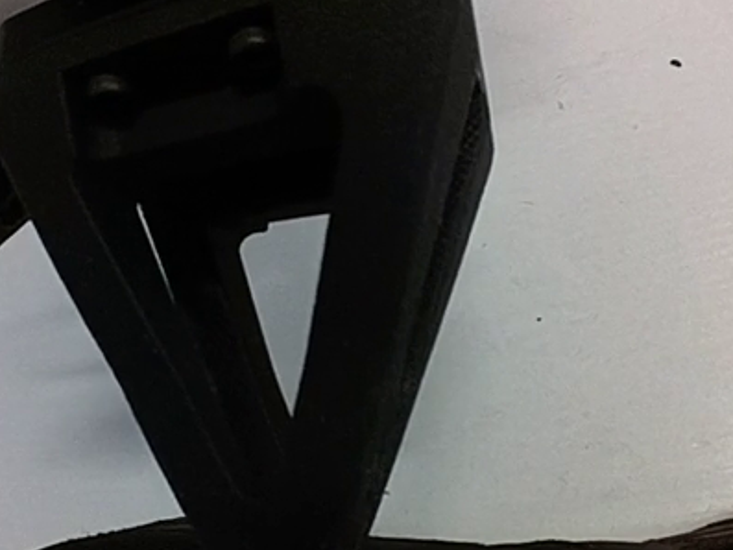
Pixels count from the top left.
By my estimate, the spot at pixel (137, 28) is 69 millimetres from the camera.
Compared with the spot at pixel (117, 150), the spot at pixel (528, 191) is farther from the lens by 142 millimetres.
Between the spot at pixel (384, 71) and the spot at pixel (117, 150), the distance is 38 millimetres.
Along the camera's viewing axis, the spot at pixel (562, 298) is 198 millimetres out.
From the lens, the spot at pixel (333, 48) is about 65 millimetres away.
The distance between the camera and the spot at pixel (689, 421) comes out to 164 millimetres.
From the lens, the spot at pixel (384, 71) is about 65 millimetres away.
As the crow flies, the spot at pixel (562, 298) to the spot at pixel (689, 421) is 57 millimetres.
